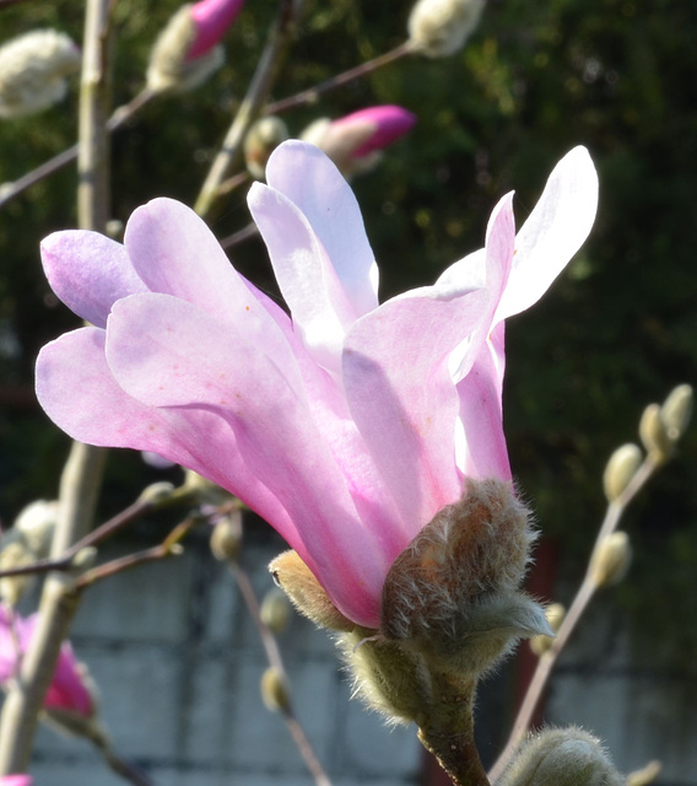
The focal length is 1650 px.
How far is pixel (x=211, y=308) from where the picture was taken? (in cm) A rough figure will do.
24

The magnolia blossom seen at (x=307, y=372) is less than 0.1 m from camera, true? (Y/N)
N

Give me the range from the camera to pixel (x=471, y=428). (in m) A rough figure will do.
0.25

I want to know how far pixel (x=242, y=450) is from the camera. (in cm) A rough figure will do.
24

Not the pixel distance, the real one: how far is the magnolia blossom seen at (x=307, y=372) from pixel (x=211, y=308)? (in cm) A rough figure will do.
2

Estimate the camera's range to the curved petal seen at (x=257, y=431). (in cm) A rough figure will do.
24

